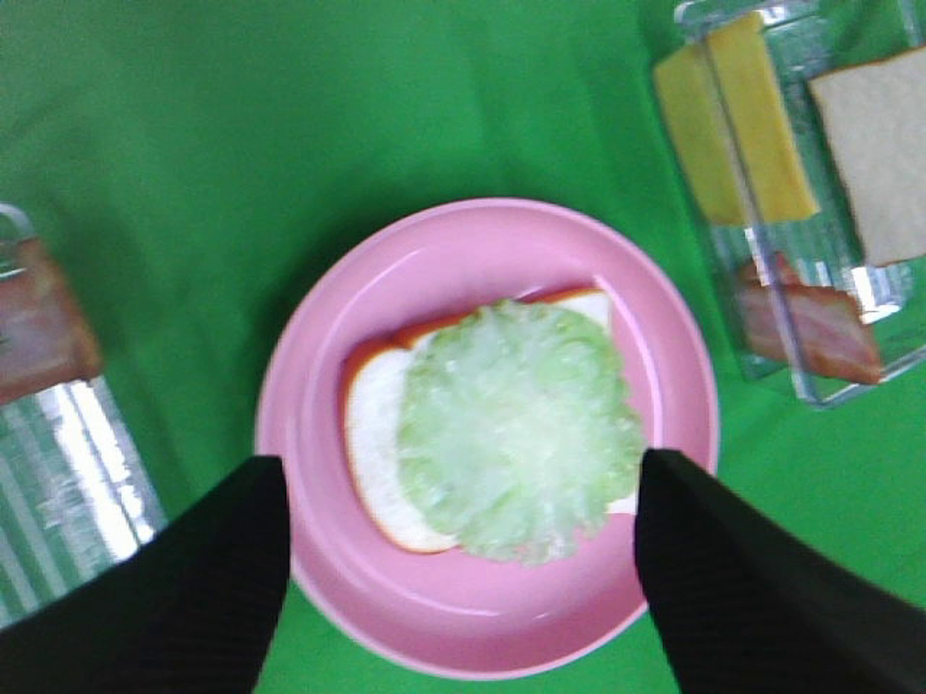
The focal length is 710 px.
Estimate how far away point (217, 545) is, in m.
0.088
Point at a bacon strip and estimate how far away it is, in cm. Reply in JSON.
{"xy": [837, 343], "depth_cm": 30.7}
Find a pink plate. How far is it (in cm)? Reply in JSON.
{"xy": [452, 613], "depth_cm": 31.9}
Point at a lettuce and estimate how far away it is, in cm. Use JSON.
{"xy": [523, 434], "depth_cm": 31.0}
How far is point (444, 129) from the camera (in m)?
0.324
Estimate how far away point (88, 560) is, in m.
0.281
